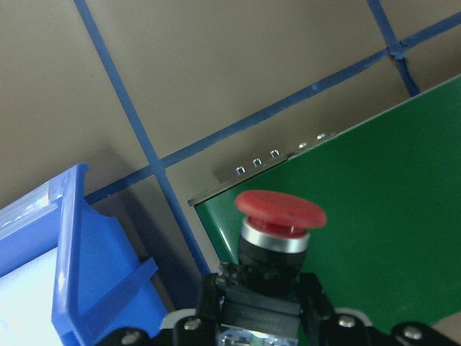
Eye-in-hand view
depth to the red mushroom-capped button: 14.3 centimetres.
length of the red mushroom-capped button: 4.0 centimetres.
